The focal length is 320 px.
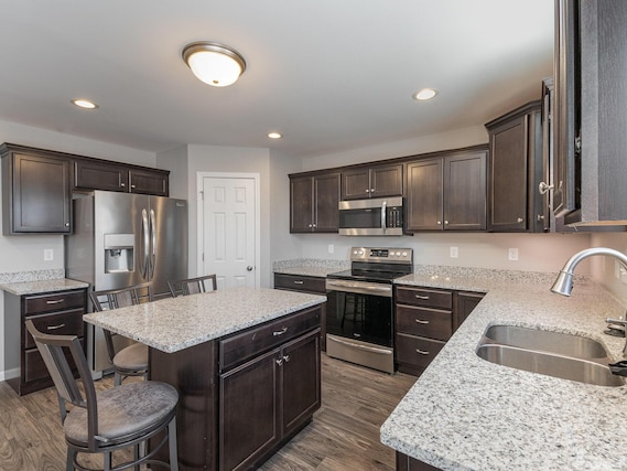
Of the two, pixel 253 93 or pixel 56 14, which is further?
pixel 253 93

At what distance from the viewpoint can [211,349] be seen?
5.01 feet

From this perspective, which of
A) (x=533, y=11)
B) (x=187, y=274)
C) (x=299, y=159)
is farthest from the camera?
(x=299, y=159)

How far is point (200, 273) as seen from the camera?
3857 millimetres

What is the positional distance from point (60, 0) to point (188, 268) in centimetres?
280

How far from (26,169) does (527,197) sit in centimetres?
431

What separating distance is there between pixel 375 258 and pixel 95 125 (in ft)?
10.9

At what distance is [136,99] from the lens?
260 centimetres

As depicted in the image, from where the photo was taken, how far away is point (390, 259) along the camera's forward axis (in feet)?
12.3

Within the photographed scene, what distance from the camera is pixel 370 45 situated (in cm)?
184

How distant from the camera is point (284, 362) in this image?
6.38 feet

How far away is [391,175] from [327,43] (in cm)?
192

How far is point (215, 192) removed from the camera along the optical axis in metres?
3.94

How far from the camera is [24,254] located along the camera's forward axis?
3176 millimetres

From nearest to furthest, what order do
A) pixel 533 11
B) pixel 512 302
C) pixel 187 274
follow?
1. pixel 533 11
2. pixel 512 302
3. pixel 187 274

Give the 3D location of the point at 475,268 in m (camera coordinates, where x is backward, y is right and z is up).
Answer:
(-3.28, 1.70, -0.35)

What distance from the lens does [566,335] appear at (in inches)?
56.9

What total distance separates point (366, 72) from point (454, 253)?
2.17 m

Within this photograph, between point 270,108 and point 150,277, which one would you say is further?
point 150,277

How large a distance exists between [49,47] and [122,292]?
1.57m

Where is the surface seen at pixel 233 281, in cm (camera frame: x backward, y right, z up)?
(-396, -100, -58)

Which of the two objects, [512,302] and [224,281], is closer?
[512,302]

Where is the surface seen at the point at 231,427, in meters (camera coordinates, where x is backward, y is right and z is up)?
(-1.63, -0.42, -0.99)
